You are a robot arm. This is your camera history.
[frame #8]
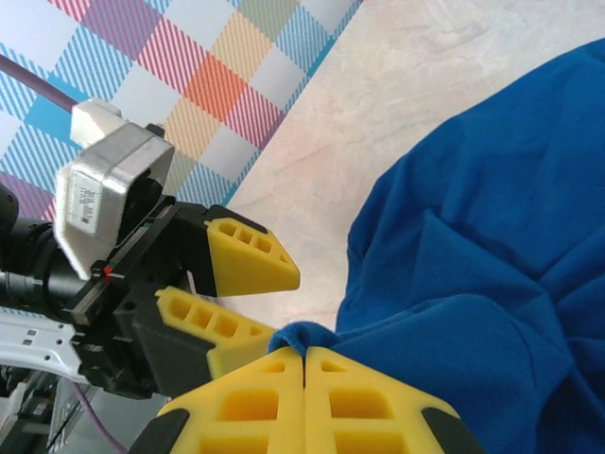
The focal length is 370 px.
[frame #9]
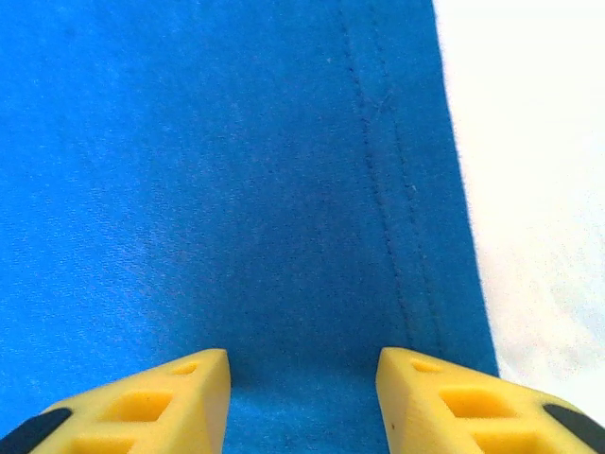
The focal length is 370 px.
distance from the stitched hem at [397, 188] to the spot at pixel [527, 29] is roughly 4.0 cm
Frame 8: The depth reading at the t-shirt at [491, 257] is 25.0 cm.
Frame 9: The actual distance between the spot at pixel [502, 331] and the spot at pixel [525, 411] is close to 2.9 cm.
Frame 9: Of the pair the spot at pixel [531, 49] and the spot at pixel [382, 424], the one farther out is the spot at pixel [382, 424].
